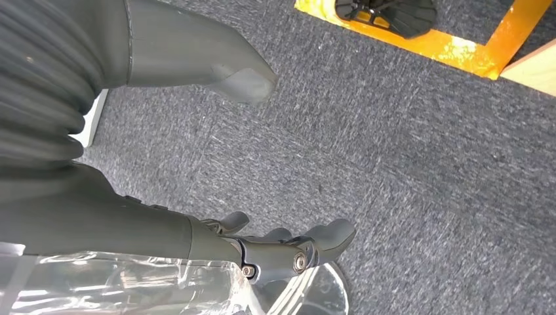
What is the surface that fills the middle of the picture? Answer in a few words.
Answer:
A grey carpeted floor
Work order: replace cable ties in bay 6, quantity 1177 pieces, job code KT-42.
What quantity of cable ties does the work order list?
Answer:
The work order lists 1177 pieces.
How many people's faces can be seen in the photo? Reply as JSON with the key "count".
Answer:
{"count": 0}
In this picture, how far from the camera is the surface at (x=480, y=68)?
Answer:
It's about 65 cm away.
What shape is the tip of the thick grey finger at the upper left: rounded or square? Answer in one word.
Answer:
Rounded
